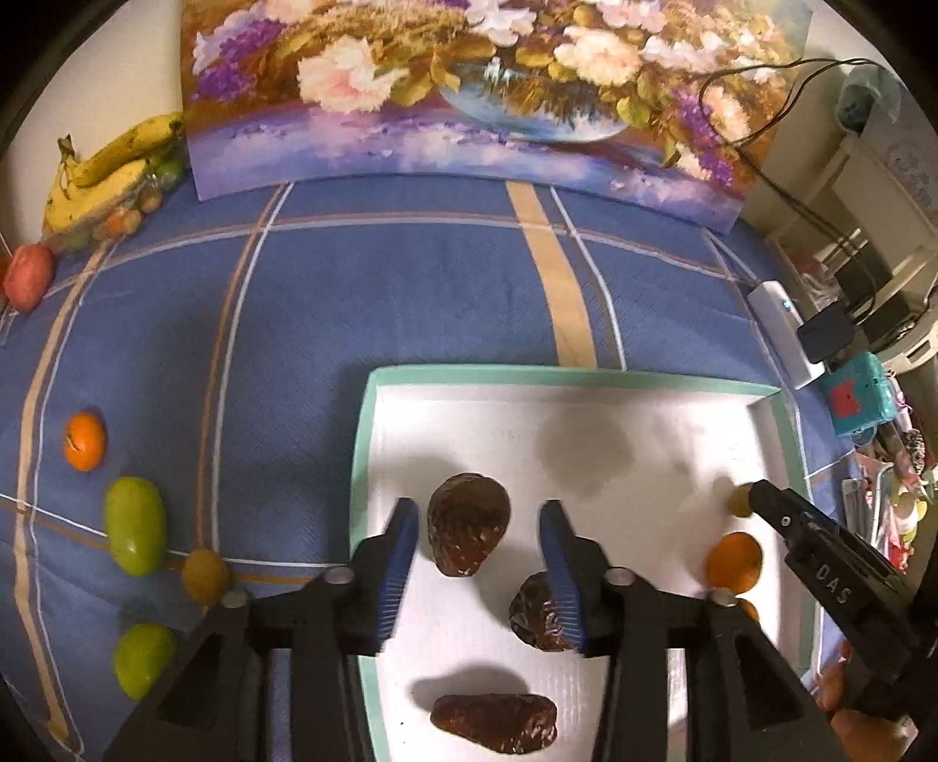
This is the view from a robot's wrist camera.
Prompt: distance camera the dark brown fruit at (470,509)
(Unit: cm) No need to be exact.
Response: The camera is 13cm from the dark brown fruit at (470,509).

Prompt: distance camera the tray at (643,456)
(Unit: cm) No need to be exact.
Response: The camera is 19cm from the tray at (643,456).

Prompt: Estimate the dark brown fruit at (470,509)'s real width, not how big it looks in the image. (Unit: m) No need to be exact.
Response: It measures about 0.03m.

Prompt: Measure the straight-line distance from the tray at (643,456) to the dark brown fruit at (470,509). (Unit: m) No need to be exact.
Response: About 0.12m apart.

